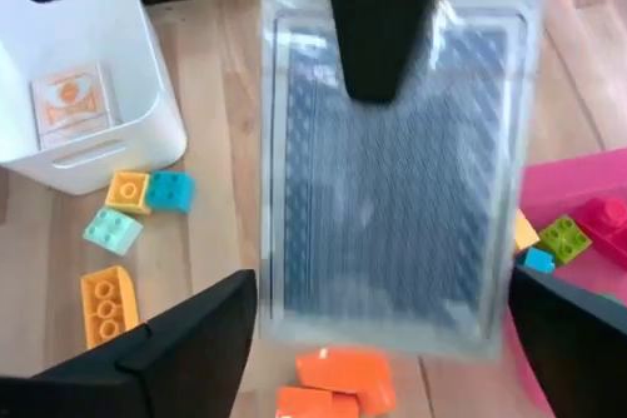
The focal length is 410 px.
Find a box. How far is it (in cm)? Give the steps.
Pixel: (386, 187)
Endpoints: (262, 175), (521, 178)
Span in the image = √((521 − 262)² + (178 − 175)²) = 259 px
Physical span ≈ 6.3 cm
Distance from the camera = focal length × physical span ÷ span in the image = 410 × 6.3 ÷ 259 = 10.0 cm
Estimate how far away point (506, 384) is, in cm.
32.0
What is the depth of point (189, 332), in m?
0.071
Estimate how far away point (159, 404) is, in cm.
6.2
